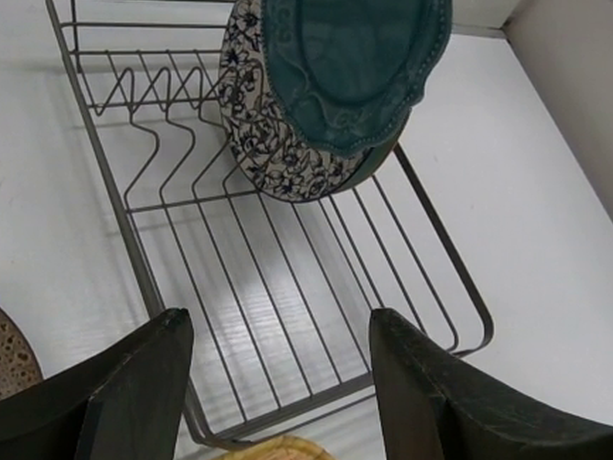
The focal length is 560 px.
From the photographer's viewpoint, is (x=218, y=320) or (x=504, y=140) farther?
(x=504, y=140)

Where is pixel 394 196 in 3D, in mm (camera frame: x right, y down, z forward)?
(97, -37, 619)

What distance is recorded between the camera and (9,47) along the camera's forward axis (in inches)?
19.87

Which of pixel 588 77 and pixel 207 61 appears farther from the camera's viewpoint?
pixel 588 77

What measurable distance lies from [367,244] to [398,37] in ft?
0.776

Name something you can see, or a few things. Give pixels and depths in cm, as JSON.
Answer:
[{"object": "dish rack", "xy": [269, 293], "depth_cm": 49.1}, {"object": "dark teal scalloped plate", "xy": [353, 29], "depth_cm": 39.7}]

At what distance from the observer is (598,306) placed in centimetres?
67.7

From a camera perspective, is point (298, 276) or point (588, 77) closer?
point (298, 276)

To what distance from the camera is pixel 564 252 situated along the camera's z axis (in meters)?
0.698

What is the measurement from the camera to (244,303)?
47.7 centimetres

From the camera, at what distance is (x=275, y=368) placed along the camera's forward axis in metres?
0.459

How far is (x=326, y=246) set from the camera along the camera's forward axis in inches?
21.41

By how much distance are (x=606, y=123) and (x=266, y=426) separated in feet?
2.279

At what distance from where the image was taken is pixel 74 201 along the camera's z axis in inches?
18.01

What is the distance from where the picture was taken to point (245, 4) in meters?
0.513

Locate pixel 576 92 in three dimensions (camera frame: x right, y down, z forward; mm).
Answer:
(413, -209, 856)

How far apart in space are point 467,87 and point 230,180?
41.9 cm

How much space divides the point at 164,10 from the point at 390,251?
1.170 feet
